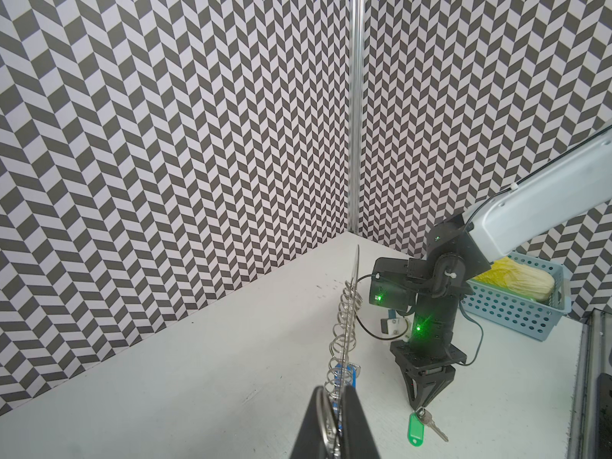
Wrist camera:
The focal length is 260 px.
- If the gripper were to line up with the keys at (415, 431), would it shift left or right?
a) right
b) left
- a
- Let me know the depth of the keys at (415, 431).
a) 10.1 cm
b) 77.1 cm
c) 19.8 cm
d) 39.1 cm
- d
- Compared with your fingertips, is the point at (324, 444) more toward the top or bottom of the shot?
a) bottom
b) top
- a
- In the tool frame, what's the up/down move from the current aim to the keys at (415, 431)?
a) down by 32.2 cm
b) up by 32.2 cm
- a
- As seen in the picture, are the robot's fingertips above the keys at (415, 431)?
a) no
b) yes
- b
